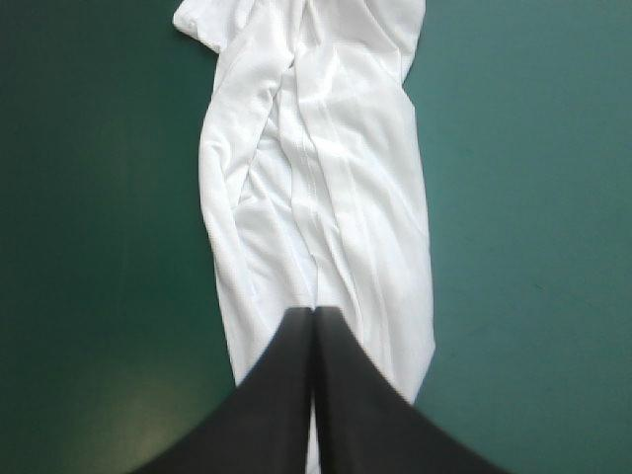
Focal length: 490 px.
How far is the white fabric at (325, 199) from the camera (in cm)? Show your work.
True size ≈ 17.7 cm
Edge pixels: (202, 203), (425, 197)
Apparent size = sqrt((425 - 202)^2 + (203 - 197)^2) = 223 px
Distance from the camera = focal length * true size / apparent size = 490 * 17.7 / 223 = 38.9 cm
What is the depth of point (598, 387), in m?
0.330
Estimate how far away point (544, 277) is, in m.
0.356
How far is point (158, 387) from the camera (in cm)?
35.9
